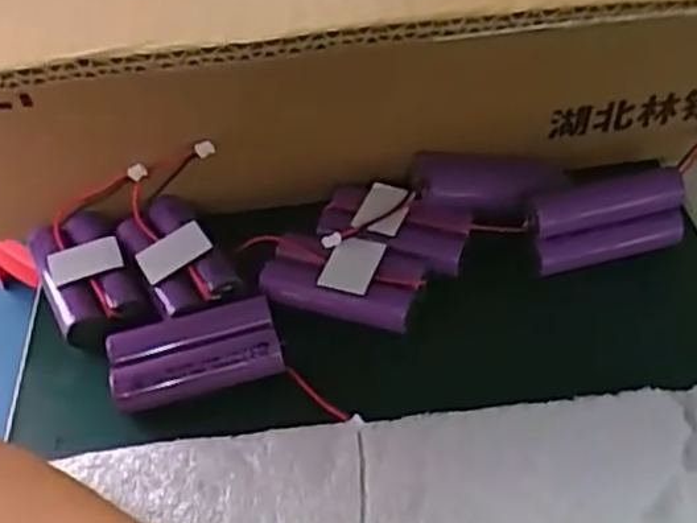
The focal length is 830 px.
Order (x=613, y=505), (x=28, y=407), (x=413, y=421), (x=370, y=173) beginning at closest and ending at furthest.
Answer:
(x=613, y=505) → (x=413, y=421) → (x=28, y=407) → (x=370, y=173)

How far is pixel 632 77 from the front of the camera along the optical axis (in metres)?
0.360

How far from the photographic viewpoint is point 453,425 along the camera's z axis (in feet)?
0.987

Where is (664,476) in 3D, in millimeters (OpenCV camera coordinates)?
(107, 72, 278)

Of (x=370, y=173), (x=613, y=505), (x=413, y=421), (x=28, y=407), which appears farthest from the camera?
(x=370, y=173)

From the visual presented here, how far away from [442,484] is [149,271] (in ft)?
0.511

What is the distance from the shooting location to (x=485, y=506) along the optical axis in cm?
27.6

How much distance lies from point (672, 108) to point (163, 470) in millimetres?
274

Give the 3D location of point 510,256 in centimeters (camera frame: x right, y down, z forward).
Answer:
(7.0, -0.2, 35.9)

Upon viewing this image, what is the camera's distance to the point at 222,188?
0.386 meters

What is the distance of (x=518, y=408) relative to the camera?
30.2 cm

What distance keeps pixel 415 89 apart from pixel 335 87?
0.104 ft

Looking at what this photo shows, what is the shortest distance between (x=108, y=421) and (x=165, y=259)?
0.072 m

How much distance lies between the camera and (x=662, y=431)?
0.291 metres

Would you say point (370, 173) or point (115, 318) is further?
point (370, 173)

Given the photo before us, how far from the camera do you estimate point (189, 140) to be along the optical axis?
35.5cm

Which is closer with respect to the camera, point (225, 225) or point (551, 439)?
point (551, 439)

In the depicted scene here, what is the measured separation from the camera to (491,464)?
28.8 cm

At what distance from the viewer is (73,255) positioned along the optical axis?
362mm

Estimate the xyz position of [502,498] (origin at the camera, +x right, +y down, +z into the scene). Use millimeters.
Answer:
(52, 80, 278)

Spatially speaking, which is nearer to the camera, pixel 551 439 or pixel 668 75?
pixel 551 439

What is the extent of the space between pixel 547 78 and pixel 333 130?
0.091 m
